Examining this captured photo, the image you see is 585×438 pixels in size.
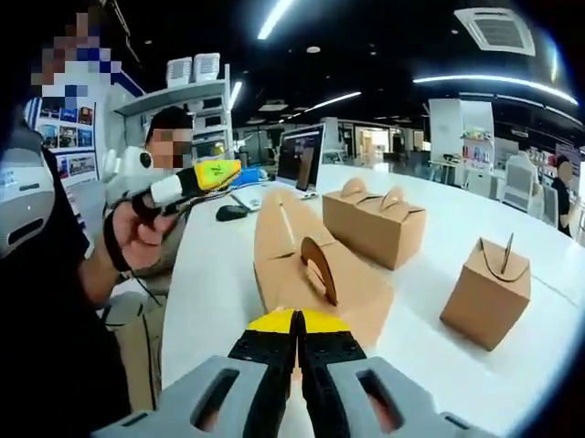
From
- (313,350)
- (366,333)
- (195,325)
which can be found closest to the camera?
(313,350)

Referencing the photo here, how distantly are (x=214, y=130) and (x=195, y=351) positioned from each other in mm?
2153

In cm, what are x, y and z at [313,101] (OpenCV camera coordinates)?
(47.2, -332.7, 464.3)

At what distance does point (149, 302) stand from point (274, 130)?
5849mm

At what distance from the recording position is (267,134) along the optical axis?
5414 mm

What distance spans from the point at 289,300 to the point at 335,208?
26.2cm

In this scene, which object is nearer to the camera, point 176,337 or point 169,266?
point 176,337

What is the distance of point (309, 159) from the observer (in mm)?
677

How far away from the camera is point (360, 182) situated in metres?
0.381

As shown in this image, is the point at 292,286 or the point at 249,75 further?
the point at 249,75

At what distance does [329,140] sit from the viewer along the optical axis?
16.626 ft

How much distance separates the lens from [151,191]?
0.149 metres

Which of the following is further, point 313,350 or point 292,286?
point 292,286

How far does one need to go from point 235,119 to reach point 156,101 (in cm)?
388.5

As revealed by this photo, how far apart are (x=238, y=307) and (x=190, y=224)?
0.400 m

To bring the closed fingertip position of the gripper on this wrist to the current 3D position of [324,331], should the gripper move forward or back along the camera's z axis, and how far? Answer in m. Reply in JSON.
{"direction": "back", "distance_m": 0.047}

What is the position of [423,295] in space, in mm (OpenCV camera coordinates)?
(175, 104, 210)

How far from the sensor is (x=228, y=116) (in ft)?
5.707

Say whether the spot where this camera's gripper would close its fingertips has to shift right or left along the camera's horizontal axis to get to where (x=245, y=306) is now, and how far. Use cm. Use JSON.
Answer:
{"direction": "left", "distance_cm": 8.0}

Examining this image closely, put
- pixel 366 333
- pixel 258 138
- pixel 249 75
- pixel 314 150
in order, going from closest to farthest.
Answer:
pixel 366 333, pixel 314 150, pixel 249 75, pixel 258 138

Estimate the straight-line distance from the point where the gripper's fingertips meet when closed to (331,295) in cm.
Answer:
1.4

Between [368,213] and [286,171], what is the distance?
61.4 cm

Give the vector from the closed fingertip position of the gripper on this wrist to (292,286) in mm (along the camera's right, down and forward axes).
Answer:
(-15, -1, 23)

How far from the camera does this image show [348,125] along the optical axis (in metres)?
4.948

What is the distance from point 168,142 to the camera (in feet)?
1.986

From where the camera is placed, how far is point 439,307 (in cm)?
18.2

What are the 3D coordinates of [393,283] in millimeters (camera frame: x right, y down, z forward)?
(141, 92, 246)
